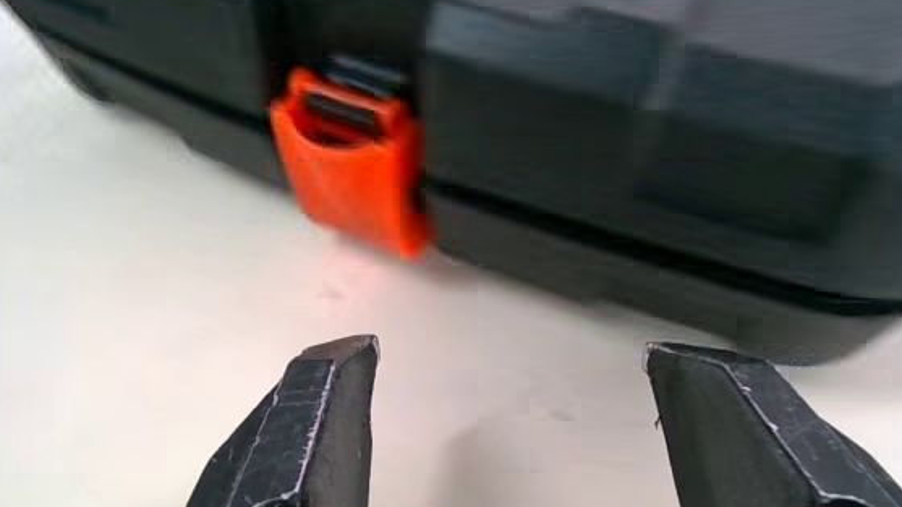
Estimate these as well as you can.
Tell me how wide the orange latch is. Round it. 3 cm.
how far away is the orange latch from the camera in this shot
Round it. 12 cm.
